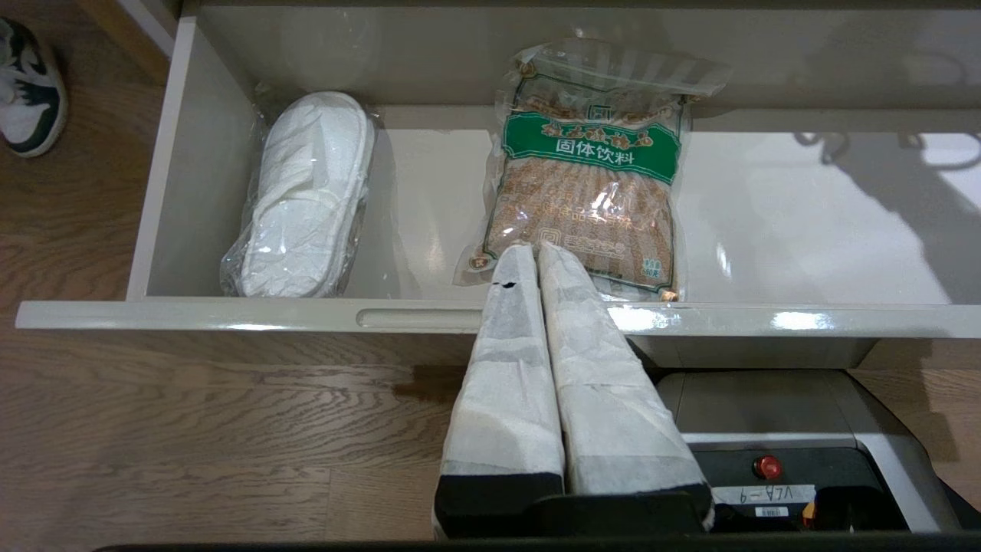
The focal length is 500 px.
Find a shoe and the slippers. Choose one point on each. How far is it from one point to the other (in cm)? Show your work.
Shoe: at (27, 93), depth ≈ 100.6 cm
Slippers: at (310, 195), depth ≈ 48.0 cm
Gap across the image ≈ 81.6 cm
Depth gap = 100.6 − 48.0 = 52.6 cm
Straight-line distance = √(gap across the image² + depth gap²) = √(81.6² + 52.6²) = 97.1 cm
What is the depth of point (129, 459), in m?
0.865
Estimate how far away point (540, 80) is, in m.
0.530
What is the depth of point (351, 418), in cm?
87.8
